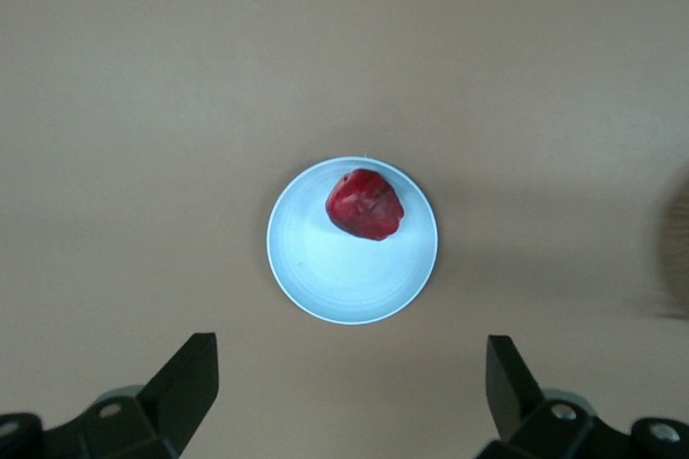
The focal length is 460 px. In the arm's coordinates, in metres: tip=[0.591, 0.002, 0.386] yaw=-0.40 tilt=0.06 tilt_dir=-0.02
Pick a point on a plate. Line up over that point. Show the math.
Plate: pixel (349, 279)
Where the gripper would land: (355, 228)
Gap right in the picture ≈ -0.010 m
Gap up in the picture ≈ -0.072 m
Picture right, in the arm's axes = (cos(yaw), sin(yaw)) = (cos(-0.40), sin(-0.40)) = (0.921, -0.389)
Picture up, in the arm's axes = (-sin(yaw), cos(yaw)) = (0.389, 0.921)
Move = gap right * picture right + gap up * picture up = -0.010 * (0.921, -0.389) + (-0.072) * (0.389, 0.921) = (-0.037, -0.062) m
Goal = tip + move = (0.591, 0.002) + (-0.037, -0.062) = (0.554, -0.060) m
Distance to move = sqrt((-0.037)^2 + (-0.062)^2) = 0.072 m
Lined up before the move (within 0.02 m)? 0.072 >= 0.02, so no
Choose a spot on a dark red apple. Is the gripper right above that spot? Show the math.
Dark red apple: pixel (362, 205)
Where the gripper would land: (355, 228)
Gap right in the picture ≈ 0.007 m
Gap up in the picture ≈ 0.026 m
Picture right, in the arm's axes = (cos(yaw), sin(yaw)) = (cos(-0.40), sin(-0.40)) = (0.921, -0.389)
Picture up, in the arm's axes = (-sin(yaw), cos(yaw)) = (0.389, 0.921)
Move = gap right * picture right + gap up * picture up = 0.007 * (0.921, -0.389) + 0.026 * (0.389, 0.921) = (0.017, 0.021) m
Goal = tip + move = (0.591, 0.002) + (0.017, 0.021) = (0.608, 0.023) m
Distance to move = sqrt(0.017^2 + 0.021^2) = 0.027 m
Lined up (within 0.02 m)? 0.027 >= 0.02, so no
